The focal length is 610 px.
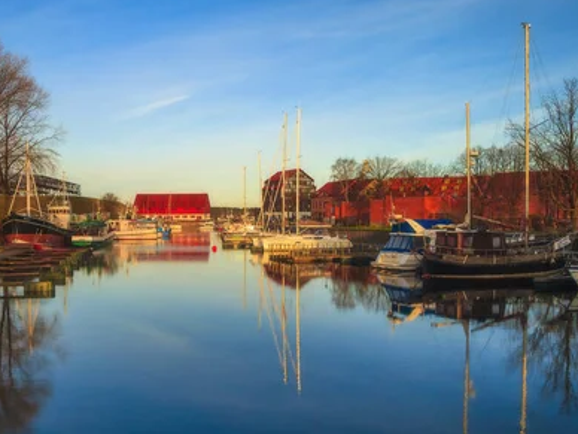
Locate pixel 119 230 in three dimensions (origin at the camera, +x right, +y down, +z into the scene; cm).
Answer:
(-2004, 162, 7142)

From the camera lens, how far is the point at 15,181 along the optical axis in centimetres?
4846

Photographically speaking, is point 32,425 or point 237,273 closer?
point 32,425

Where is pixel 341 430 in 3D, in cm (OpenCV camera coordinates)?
(76, 307, 863)

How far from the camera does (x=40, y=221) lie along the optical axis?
45.8m

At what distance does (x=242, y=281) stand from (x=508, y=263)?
1225 centimetres

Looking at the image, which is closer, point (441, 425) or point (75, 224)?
point (441, 425)

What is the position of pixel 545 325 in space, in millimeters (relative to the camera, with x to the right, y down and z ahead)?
(7323, 3113, 17399)

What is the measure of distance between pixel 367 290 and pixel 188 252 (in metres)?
26.0

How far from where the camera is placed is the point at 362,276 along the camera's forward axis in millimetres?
31479

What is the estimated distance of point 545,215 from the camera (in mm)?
57419

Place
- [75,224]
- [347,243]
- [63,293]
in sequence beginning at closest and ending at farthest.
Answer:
[63,293] → [347,243] → [75,224]

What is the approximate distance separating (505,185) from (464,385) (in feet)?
172

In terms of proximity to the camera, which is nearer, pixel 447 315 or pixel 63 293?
pixel 447 315

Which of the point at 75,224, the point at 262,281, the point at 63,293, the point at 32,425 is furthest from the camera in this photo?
the point at 75,224

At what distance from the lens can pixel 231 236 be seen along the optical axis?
6065 cm

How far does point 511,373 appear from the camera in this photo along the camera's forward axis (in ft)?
39.6

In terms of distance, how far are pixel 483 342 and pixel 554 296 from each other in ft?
35.4

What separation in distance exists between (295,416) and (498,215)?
2175 inches

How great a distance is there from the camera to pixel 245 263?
39.9 m

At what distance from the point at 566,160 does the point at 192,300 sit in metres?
33.4

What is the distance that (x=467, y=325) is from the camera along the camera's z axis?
57.0 ft

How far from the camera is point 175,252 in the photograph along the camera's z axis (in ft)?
161
